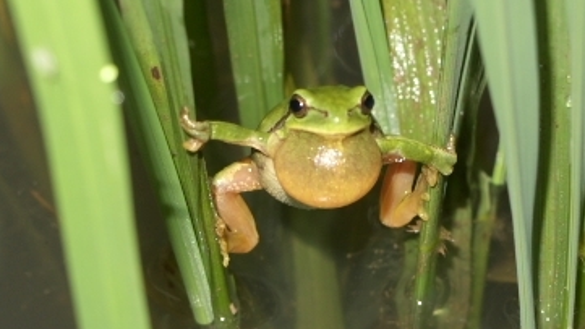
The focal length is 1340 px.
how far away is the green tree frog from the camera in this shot 6.6 inches
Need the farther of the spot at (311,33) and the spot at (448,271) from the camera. the spot at (311,33)
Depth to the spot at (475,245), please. 7.8 inches
